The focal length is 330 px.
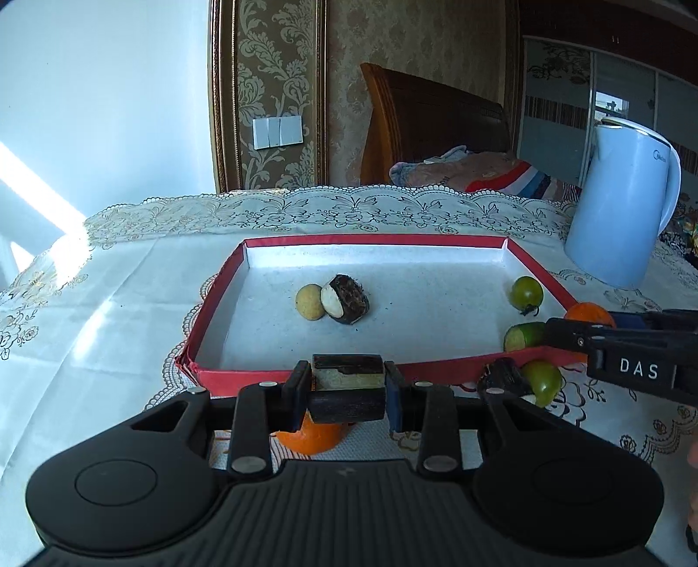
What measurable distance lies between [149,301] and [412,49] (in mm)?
1579

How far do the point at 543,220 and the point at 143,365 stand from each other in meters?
0.685

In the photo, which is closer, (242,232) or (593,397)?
(593,397)

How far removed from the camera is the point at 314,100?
922 mm

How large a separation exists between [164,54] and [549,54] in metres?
3.728

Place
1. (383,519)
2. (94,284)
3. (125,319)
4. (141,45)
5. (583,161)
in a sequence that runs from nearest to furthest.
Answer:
(383,519), (125,319), (94,284), (141,45), (583,161)

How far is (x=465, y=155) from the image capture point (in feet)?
4.906

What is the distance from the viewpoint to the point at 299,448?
0.540 feet

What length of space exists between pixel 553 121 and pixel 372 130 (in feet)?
9.480

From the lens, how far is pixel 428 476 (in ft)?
0.190

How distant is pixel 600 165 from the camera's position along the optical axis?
12.96 inches

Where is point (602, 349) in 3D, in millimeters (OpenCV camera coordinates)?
(120, 28, 116)

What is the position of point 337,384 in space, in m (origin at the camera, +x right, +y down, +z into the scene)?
(-0.004, 0.041, 0.138)

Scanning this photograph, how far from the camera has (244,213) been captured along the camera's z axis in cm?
50.9

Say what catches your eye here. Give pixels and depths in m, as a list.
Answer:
- dark cane chunk (348,393): 0.135 m

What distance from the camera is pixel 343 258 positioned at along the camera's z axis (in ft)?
1.192

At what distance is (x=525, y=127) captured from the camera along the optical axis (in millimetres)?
2922

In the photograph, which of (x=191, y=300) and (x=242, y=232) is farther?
(x=242, y=232)
